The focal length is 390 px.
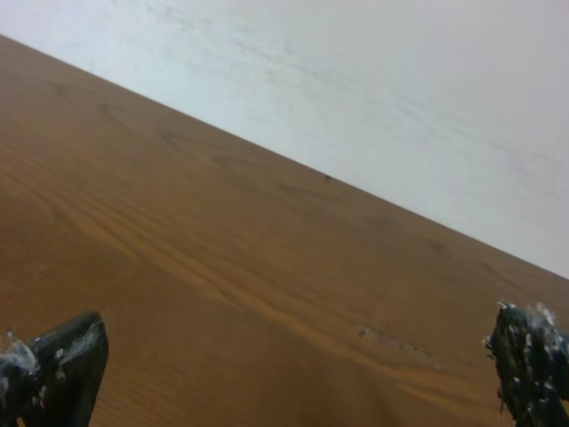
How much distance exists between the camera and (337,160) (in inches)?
24.39

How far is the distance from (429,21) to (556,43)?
0.157 m

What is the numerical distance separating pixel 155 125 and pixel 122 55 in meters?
0.172

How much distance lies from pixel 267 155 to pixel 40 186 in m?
0.326

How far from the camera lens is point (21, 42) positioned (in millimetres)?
714

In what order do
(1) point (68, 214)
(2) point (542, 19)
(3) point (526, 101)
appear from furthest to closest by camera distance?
(3) point (526, 101), (2) point (542, 19), (1) point (68, 214)

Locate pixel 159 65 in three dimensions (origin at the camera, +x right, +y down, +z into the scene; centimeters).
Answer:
(-21.0, -24.8, 64.8)

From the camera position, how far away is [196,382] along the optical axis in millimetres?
268

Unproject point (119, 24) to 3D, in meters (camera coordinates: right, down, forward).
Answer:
(-0.275, -0.315, 0.640)

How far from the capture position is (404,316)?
1.292 feet

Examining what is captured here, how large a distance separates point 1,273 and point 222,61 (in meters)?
0.444

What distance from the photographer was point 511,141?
529mm

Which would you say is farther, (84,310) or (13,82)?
(13,82)

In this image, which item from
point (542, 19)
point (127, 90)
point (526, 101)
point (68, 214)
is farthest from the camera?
point (127, 90)

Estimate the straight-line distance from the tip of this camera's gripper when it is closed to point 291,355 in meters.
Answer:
0.230

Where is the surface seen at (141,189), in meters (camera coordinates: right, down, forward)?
(-0.163, -0.028, 0.443)

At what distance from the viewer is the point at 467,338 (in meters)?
0.393

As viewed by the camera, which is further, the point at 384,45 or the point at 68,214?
the point at 384,45

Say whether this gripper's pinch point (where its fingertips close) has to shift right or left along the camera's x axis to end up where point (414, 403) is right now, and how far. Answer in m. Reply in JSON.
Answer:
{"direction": "right", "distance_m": 0.103}

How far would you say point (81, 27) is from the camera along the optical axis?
26.18 inches

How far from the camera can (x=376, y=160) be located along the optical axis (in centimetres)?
60.0

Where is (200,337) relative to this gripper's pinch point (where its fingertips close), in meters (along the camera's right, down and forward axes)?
(-0.066, 0.062, 0.205)

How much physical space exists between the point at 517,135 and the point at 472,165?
69mm

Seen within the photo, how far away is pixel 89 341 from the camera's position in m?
0.089

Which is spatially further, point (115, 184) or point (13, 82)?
point (13, 82)

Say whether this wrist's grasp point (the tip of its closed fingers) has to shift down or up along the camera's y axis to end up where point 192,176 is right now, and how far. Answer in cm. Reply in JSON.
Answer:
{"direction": "up", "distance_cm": 8.3}

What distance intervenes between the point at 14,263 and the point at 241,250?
0.194 meters
